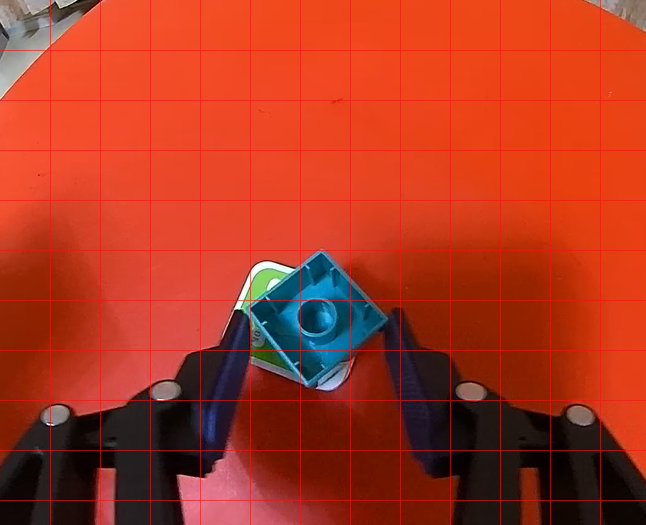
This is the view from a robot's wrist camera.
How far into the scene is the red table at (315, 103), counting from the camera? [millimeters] 183
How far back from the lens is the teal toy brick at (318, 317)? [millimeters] 115
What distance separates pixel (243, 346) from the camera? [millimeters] 107
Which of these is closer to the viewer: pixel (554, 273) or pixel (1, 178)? pixel (554, 273)
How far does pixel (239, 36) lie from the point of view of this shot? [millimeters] 213
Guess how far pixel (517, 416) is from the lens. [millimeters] 74
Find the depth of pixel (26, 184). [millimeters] 182
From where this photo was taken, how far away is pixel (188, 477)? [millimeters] 121
